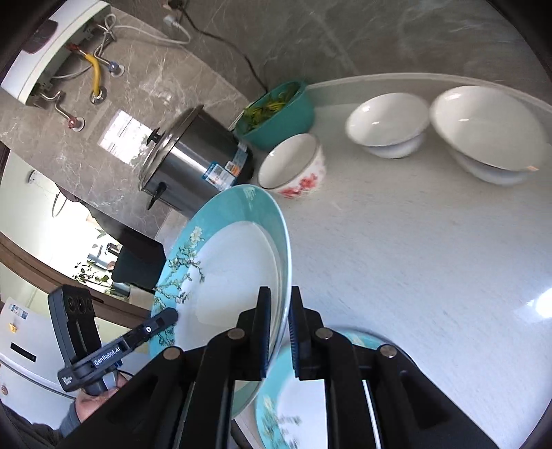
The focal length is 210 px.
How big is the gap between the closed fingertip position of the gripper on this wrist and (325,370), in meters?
0.067

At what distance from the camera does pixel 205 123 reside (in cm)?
35.8

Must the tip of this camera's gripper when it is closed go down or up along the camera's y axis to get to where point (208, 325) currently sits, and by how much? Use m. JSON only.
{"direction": "down", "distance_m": 0.043}

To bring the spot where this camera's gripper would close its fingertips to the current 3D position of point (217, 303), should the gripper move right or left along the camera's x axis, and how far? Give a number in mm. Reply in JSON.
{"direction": "left", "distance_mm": 56}

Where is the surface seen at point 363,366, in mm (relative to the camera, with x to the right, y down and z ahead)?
(32, 47, 64)

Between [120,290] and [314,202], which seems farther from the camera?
[120,290]

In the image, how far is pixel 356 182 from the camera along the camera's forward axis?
259mm

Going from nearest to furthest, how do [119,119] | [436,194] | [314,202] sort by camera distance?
[436,194] < [314,202] < [119,119]

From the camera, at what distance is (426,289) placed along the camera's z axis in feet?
0.500

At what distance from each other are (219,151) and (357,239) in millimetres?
315

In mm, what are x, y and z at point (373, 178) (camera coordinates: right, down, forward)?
(123, -78, 243)

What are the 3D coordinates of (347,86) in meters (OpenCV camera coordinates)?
(0.130, -0.281, 0.299)

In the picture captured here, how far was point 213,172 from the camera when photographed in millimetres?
391

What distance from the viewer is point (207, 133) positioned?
0.363 metres

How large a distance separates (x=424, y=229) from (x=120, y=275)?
1907 mm

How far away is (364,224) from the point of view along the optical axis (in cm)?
22.5

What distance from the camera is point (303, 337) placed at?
0.076 metres

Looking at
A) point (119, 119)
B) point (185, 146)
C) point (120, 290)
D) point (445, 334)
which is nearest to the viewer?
point (445, 334)

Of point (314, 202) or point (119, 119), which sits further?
point (119, 119)

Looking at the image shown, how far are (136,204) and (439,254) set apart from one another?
719mm

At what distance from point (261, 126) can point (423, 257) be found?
348mm

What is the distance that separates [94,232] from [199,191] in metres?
3.987

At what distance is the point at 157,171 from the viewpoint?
348 millimetres

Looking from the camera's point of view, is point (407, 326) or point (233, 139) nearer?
point (407, 326)

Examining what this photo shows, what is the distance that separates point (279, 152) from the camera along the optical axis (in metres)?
0.329

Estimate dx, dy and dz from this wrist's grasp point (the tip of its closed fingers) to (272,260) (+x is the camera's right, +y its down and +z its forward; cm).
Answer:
(-0.5, -2.1, 2.5)

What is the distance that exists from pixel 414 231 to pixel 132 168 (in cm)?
68.2
